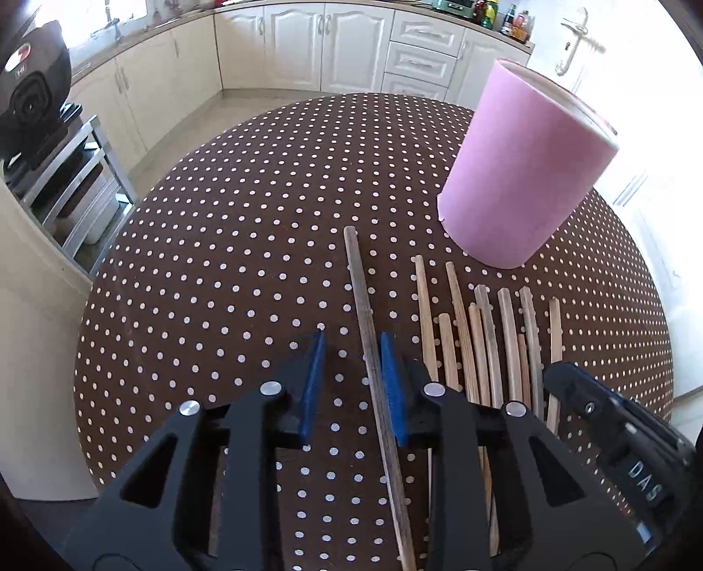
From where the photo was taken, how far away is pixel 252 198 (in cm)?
16.9

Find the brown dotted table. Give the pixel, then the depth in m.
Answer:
(219, 263), 0.144 m

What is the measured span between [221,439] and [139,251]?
0.15 meters

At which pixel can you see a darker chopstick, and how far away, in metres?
(357, 281), 0.142 metres

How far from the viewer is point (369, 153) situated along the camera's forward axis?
20.3cm

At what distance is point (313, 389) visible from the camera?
0.08 metres

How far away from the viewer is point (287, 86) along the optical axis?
59.93 inches

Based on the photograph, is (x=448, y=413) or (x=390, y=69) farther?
(x=390, y=69)

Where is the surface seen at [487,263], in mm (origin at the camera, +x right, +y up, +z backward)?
(85, 6, -159)

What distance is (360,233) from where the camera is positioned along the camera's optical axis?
0.534ft

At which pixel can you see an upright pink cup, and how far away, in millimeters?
[523,176], 104 millimeters

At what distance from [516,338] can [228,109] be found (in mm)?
2012

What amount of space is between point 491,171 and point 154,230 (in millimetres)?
211

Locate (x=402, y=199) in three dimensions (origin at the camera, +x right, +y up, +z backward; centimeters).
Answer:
(3.3, 5.0, -18.0)

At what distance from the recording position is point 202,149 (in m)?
0.19

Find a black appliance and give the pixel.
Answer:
(26, 88)

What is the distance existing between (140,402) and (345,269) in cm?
13.9

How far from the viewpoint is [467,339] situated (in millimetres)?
131

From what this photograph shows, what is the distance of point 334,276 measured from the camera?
0.15 m

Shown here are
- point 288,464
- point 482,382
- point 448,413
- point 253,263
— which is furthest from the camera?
point 253,263

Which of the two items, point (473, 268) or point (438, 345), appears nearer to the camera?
point (438, 345)
